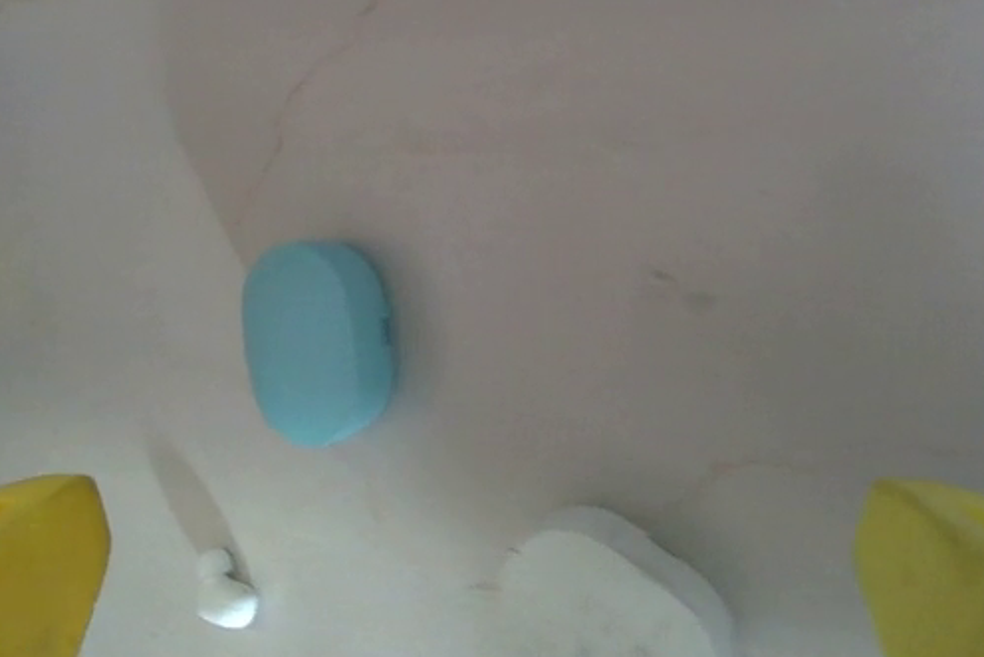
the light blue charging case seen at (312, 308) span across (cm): 4.4
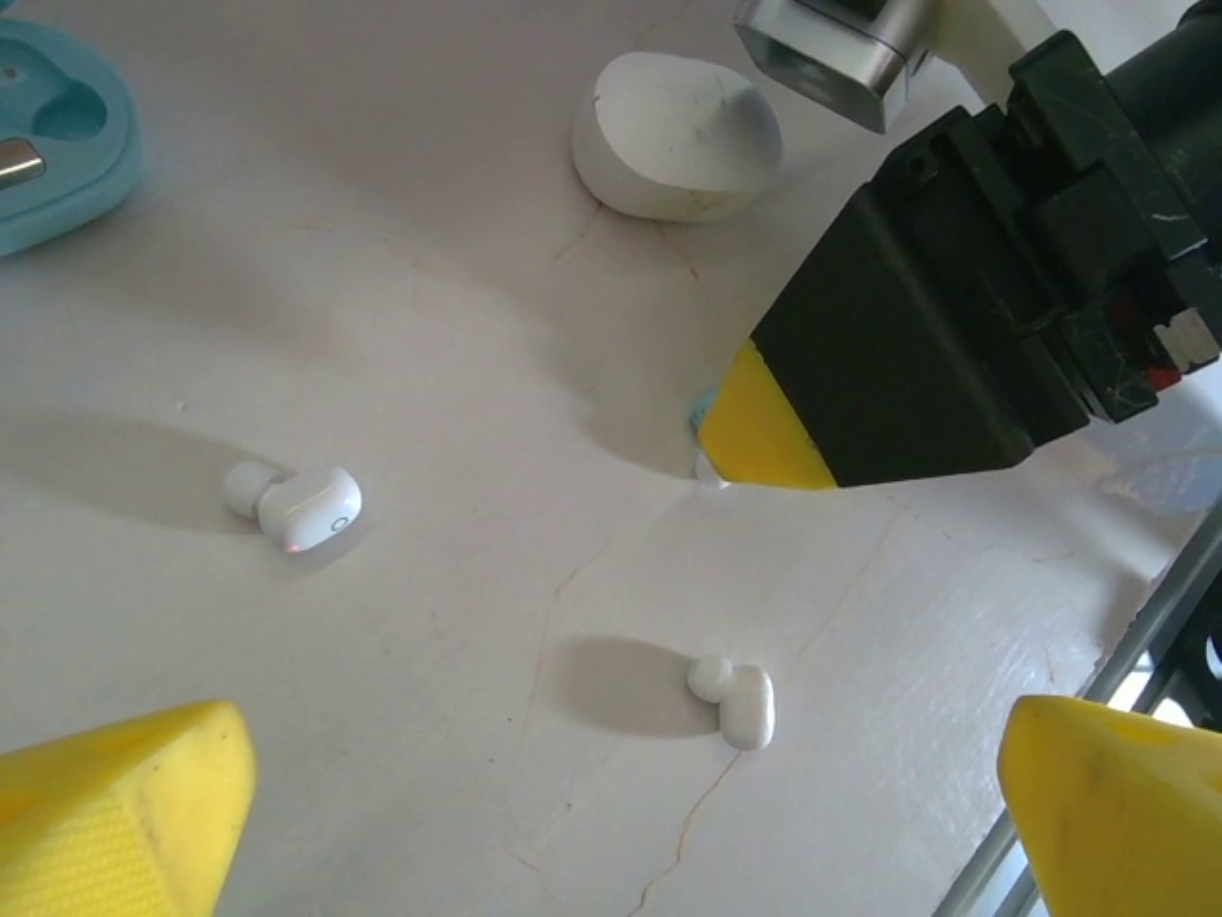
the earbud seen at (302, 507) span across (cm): 1.6
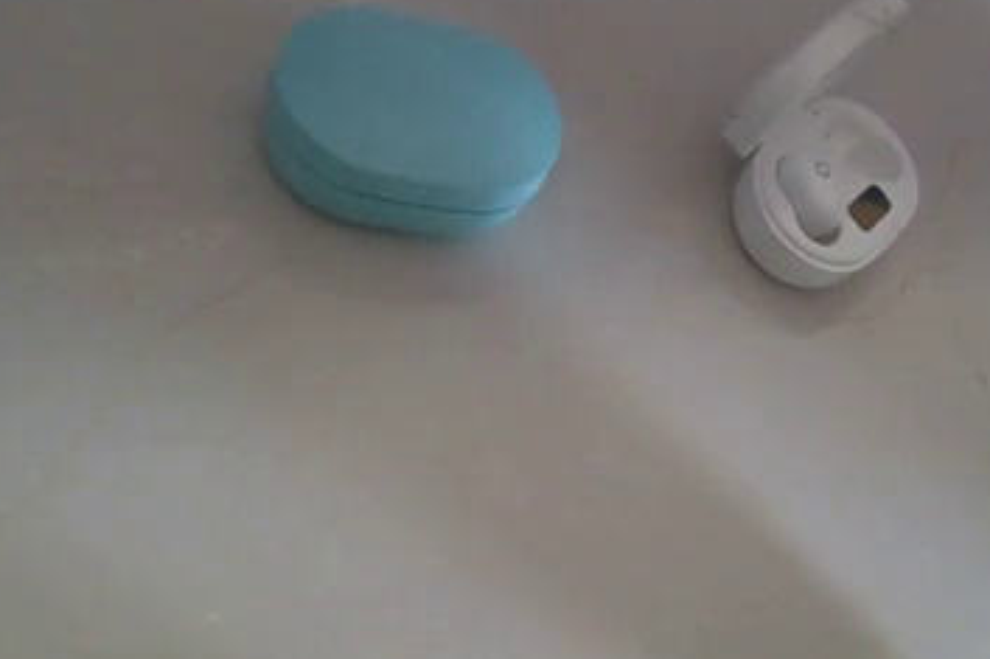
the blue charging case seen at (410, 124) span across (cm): 5.7
